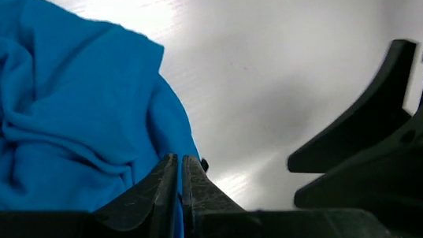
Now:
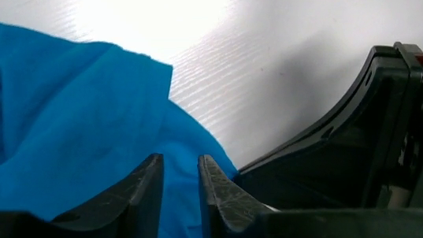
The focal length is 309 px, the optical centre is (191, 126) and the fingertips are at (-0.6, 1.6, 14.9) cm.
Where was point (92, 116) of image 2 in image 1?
[104, 76]
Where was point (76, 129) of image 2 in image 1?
[94, 84]
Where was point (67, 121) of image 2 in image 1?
[87, 76]
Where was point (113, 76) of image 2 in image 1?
[118, 48]
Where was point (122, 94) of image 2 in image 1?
[125, 63]
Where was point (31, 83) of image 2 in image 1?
[55, 45]
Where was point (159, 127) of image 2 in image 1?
[151, 93]
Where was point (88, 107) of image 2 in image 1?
[101, 68]
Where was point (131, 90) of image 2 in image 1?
[132, 60]
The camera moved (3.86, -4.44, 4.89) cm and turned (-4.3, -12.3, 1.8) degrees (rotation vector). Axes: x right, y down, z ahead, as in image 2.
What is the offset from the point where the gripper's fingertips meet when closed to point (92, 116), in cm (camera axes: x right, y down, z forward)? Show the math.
In image 1: (104, 76)
Lens distortion: small
With the camera's turn undone = (104, 76) rotated by (4.3, 12.3, -1.8) degrees = (170, 56)
Parallax in x = 170 - 92 = 78 px
Pixels from centre = 170 - 191 = -21 px
Depth = (focal length * move right - pixels from centre * move ahead) / parallax = (309 * 3.86 - (-21) * 4.89) / 78 = (1192.74 - (-102.69)) / 78 = 1295.43 / 78 = 16.6 cm
Right of the camera = (x - centre x) * depth / focal length = (92 - 191) * 16.6 / 309 = -5.3 cm
Down from the camera = (y - centre y) * depth / focal length = (116 - 126) * 16.6 / 309 = -0.5 cm
From the fingertips = (right, down, depth) - fingertips = (-5.3, -0.5, 16.6) - (-0.6, 1.6, 14.9) = (-4.7, -2.1, 1.7) cm
Between the fingers? no
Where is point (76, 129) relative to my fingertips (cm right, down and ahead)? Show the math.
In image 1: (94, 84)
Lens distortion: small
With the camera's turn undone = (94, 84) rotated by (4.3, 12.3, -1.8) degrees = (161, 64)
Parallax in x = 161 - 76 = 85 px
Pixels from centre = 161 - 191 = -30 px
Depth = (focal length * move right - pixels from centre * move ahead) / parallax = (309 * 3.86 - (-30) * 4.89) / 85 = (1192.74 - (-146.7)) / 85 = 1339.44 / 85 = 15.8 cm
Right of the camera = (x - centre x) * depth / focal length = (76 - 191) * 15.8 / 309 = -5.9 cm
Down from the camera = (y - centre y) * depth / focal length = (129 - 126) * 15.8 / 309 = 0.2 cm
From the fingertips = (right, down, depth) - fingertips = (-5.9, 0.2, 15.8) - (-0.6, 1.6, 14.9) = (-5.3, -1.4, 0.9) cm
Between the fingers? no
